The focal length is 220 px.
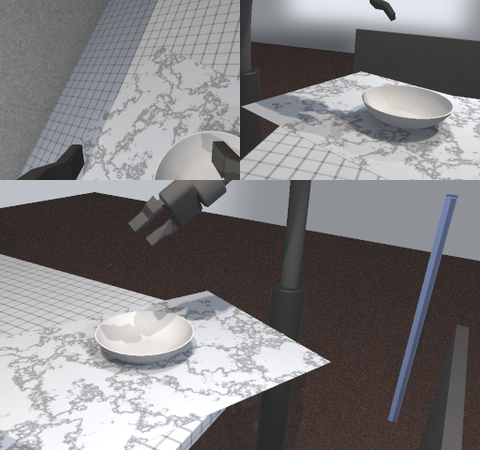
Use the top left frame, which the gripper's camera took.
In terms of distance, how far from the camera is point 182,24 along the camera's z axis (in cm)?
56.0

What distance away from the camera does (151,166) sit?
0.400 metres

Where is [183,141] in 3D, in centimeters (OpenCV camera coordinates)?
(10.9, 8.7, 34.8)

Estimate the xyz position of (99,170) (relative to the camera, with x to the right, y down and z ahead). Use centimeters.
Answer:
(-4.3, 17.9, 46.7)

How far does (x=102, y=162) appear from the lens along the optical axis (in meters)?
0.473

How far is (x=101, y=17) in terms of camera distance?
0.811m

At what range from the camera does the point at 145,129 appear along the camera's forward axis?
17.91 inches

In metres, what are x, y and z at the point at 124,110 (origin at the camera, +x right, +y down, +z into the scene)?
(0.014, 0.052, 0.517)

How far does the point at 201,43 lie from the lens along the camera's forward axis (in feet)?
1.615

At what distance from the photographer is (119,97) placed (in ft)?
1.811

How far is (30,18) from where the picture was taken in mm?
636

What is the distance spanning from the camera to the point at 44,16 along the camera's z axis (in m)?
0.666
